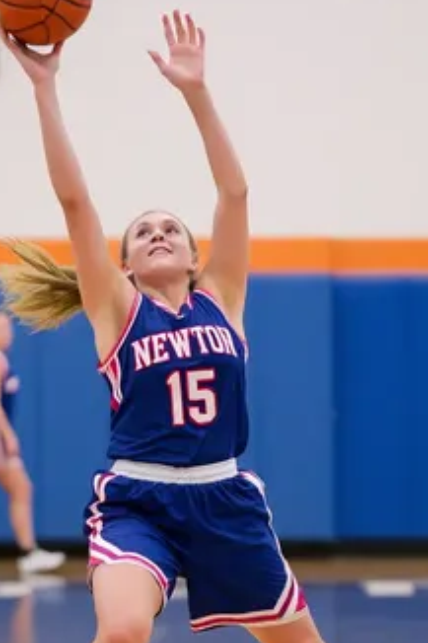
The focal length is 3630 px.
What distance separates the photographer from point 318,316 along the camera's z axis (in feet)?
85.8

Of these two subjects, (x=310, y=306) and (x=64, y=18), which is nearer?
(x=64, y=18)

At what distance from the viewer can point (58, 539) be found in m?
26.4

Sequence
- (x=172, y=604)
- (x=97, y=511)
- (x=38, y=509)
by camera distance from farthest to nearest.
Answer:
1. (x=38, y=509)
2. (x=172, y=604)
3. (x=97, y=511)

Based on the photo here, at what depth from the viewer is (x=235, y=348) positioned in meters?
9.17

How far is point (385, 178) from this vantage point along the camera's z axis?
2677cm

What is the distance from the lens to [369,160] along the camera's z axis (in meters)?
26.8

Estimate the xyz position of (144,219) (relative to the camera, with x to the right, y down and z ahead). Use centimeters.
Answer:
(-18, -26, 936)

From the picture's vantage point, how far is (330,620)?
19958 mm

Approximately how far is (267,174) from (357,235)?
0.81 metres

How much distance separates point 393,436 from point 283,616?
59.1ft

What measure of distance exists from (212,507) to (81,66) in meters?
18.1

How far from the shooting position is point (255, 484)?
9081 millimetres

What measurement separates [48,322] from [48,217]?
17.0 metres

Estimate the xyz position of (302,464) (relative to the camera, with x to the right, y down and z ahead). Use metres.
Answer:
(0.65, 1.04, 26.45)

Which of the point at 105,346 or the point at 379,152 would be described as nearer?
the point at 105,346

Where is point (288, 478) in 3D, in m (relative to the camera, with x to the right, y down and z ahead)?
(0.55, 1.14, 26.45)

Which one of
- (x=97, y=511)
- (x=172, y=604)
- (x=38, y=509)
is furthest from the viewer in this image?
(x=38, y=509)

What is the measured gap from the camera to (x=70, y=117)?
2678 cm

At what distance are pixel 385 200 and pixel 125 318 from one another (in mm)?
17776

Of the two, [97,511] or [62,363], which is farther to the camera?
[62,363]

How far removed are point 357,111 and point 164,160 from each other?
1.47 metres

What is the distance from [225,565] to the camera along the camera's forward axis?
8.75 m
